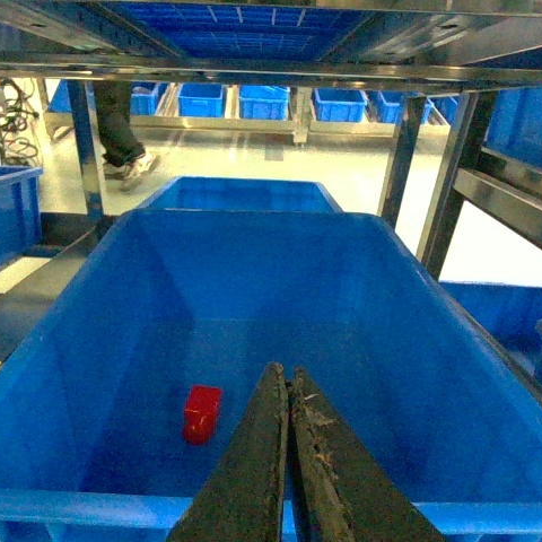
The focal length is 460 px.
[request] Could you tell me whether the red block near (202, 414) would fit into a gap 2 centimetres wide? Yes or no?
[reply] no
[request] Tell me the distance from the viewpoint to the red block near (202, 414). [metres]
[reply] about 0.426 metres
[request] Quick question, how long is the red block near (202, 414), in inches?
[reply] about 2.2 inches
